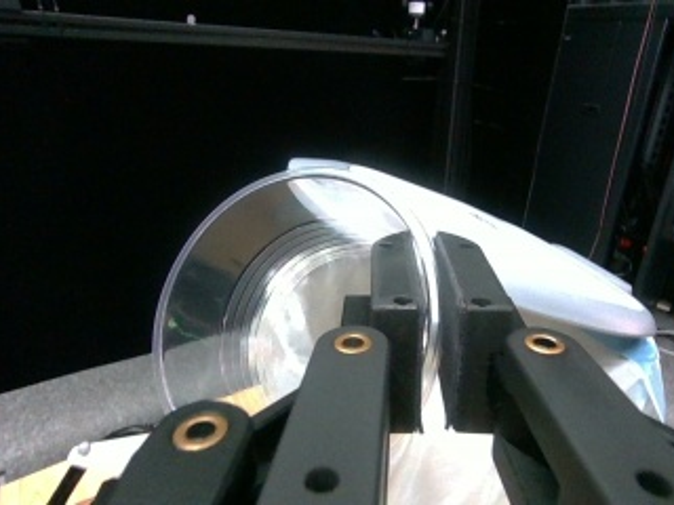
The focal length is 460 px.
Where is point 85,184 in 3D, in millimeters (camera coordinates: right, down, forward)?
(-592, -162, 1133)

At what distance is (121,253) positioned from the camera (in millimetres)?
1252

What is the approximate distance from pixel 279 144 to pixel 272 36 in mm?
288

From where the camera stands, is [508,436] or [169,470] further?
[508,436]

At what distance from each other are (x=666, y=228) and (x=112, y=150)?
159.1 cm

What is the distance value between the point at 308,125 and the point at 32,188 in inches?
26.79

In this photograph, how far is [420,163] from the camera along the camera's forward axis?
61.39 inches

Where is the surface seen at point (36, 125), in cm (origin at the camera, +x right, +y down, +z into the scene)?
(-64.1, -27.4, 103.6)

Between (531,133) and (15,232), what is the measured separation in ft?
4.864

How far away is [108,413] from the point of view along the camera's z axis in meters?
1.290

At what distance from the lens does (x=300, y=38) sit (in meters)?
1.142

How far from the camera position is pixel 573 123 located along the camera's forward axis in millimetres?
1385

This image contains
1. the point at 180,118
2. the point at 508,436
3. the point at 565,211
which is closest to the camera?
the point at 508,436

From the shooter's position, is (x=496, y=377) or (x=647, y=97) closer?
(x=496, y=377)

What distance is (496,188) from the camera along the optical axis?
1.554 meters

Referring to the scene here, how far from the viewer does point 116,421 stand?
1.264 m

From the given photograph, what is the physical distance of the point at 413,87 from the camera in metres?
1.411

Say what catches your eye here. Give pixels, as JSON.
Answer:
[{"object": "clear round plastic inner ring", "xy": [276, 293]}]
